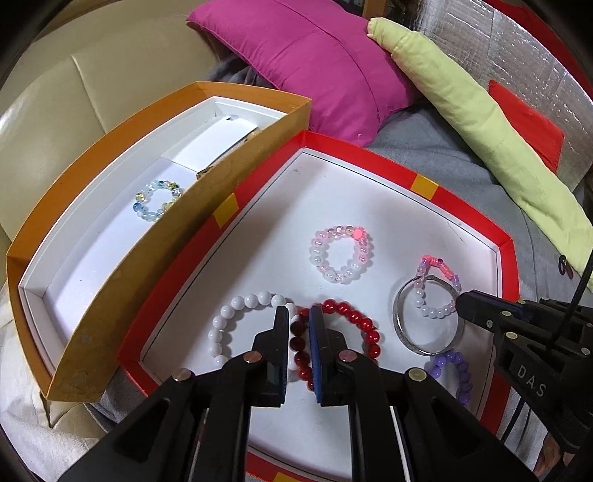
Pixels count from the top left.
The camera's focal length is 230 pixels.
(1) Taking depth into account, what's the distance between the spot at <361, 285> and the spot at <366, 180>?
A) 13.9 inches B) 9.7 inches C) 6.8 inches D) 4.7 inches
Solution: D) 4.7 inches
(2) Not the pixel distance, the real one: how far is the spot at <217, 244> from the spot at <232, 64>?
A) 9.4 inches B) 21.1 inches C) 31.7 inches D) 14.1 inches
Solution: D) 14.1 inches
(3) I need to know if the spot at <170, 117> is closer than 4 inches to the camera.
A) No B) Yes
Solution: A) No
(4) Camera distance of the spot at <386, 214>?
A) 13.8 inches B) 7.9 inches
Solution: B) 7.9 inches
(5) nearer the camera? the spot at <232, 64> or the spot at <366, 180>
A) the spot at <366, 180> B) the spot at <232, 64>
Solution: A) the spot at <366, 180>
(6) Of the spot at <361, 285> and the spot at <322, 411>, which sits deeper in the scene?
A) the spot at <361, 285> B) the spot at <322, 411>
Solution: A) the spot at <361, 285>
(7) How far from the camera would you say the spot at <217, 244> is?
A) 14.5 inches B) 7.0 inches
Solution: B) 7.0 inches
